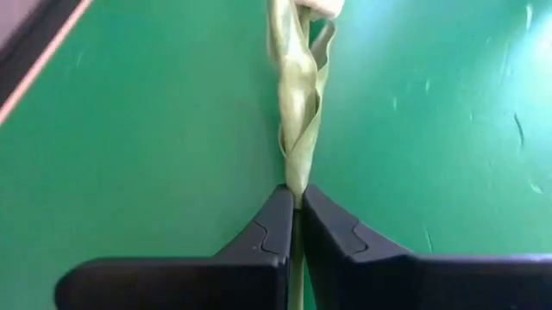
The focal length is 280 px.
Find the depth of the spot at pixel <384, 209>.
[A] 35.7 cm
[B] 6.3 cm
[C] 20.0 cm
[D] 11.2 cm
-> D
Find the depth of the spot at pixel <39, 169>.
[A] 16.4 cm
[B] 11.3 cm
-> B
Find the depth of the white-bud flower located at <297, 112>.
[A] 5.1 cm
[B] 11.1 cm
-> B
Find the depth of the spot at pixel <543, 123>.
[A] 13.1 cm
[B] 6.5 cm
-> A
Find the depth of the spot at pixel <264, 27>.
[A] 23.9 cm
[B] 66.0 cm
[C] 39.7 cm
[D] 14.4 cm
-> D
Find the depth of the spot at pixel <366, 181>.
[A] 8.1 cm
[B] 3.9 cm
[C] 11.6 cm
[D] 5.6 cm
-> C
